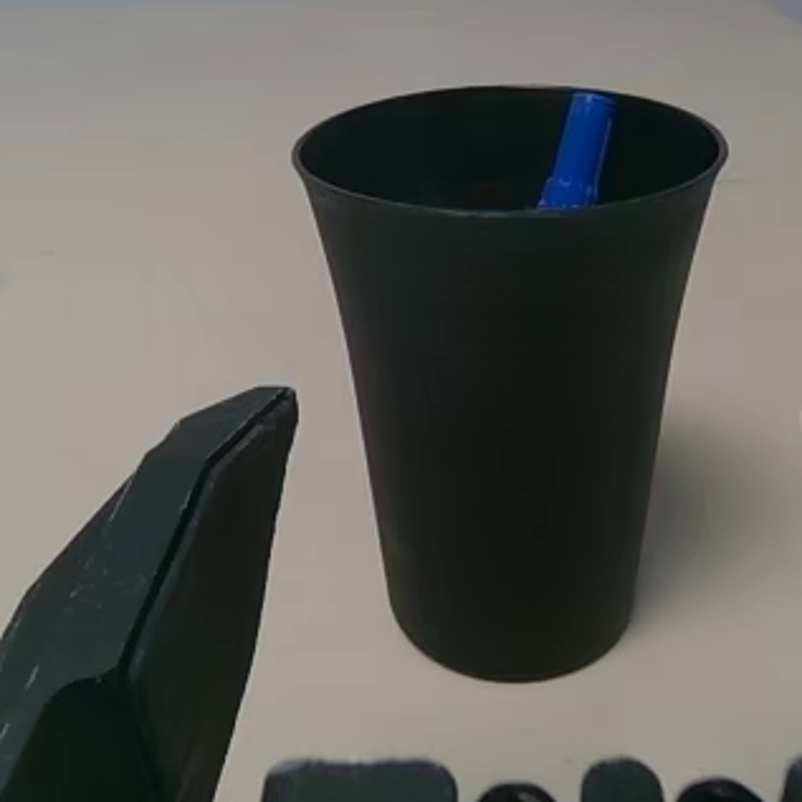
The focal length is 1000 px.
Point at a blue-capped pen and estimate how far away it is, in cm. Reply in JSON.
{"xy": [583, 150], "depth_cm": 21.1}
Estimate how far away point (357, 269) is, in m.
0.175
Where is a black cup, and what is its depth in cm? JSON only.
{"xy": [509, 390], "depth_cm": 17.5}
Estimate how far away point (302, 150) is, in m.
0.190
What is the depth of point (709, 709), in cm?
20.9
